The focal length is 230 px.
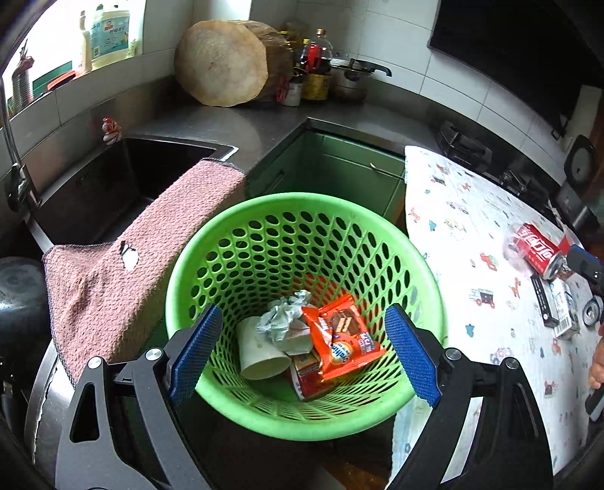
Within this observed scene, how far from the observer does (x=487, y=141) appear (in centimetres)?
83.4

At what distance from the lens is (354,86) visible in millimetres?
758

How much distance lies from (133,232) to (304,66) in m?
0.72

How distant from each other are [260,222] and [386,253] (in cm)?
16.6

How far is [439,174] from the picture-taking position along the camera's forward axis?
1.487 ft

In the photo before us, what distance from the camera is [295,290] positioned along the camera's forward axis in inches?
16.21

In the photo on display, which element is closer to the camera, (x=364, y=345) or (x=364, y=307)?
(x=364, y=345)

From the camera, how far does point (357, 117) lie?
68.1 cm

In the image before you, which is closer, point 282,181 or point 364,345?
point 364,345

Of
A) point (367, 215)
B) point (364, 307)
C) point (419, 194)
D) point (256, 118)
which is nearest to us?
point (367, 215)

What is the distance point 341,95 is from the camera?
786 millimetres

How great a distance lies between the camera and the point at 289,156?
580mm

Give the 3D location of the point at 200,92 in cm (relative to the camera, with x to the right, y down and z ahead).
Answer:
(-33.7, -49.3, 58.5)

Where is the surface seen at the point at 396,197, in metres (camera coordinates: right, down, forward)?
(0.297, -0.149, 0.700)

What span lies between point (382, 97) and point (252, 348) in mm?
1123

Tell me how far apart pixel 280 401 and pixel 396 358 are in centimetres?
17.2

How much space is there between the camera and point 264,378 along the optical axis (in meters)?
0.31

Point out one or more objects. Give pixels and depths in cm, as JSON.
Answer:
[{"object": "orange wrapper", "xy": [342, 341], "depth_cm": 26.4}, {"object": "green basket", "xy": [242, 226], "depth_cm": 27.2}]
